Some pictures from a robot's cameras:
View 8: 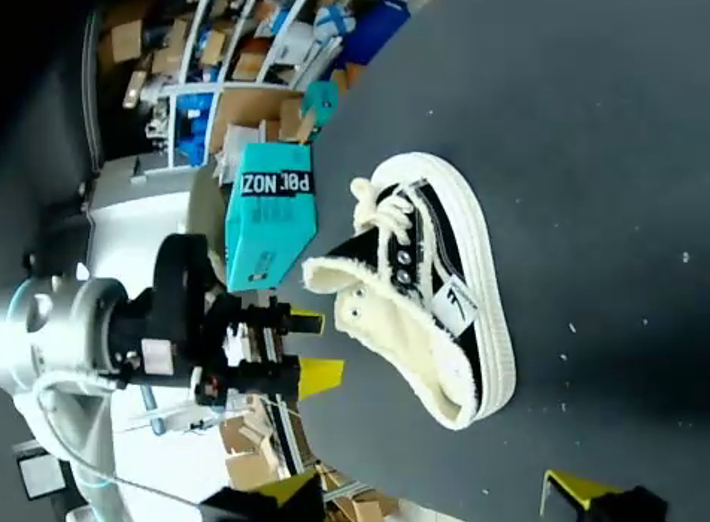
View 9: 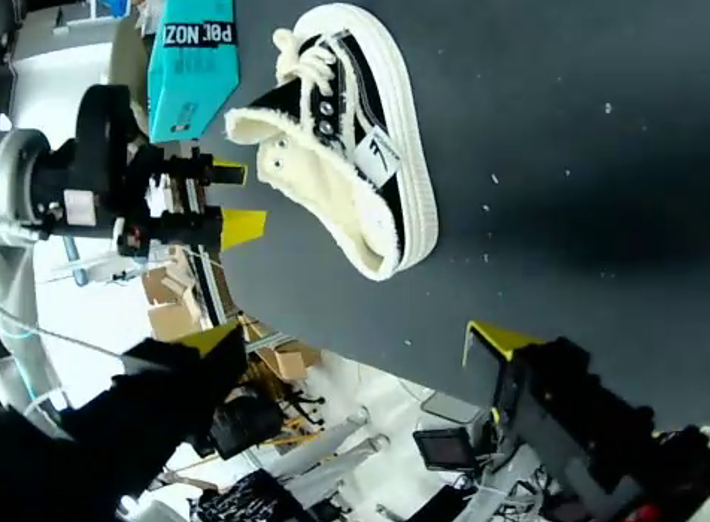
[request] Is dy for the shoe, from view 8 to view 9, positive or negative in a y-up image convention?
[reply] positive
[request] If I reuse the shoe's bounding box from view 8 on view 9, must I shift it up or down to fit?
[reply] up
